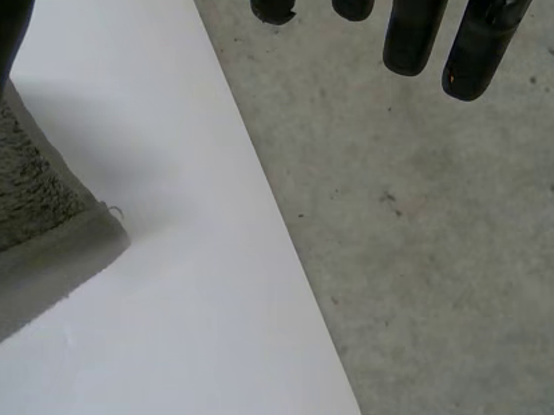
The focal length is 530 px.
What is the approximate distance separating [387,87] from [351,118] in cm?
4.4

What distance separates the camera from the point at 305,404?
15.99 inches

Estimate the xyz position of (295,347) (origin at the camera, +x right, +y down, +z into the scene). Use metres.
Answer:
(0.014, 0.113, 0.429)

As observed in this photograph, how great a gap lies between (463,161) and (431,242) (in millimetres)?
84

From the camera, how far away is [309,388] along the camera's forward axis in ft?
1.400

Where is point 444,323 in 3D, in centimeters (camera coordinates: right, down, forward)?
(16.7, 11.6, 53.4)

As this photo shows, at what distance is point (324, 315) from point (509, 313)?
17.9cm

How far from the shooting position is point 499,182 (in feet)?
1.642

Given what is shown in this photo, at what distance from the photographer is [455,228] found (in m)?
0.517

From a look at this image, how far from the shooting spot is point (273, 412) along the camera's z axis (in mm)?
338

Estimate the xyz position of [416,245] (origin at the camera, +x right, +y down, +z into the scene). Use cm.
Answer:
(13.7, 3.8, 52.8)

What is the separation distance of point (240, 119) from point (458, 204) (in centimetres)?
22.8

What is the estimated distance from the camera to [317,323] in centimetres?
52.2

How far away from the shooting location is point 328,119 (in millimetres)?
526

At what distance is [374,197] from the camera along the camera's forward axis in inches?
20.84

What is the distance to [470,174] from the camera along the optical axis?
0.505 metres

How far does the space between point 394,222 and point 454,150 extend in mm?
89

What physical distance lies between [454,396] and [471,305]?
99 millimetres
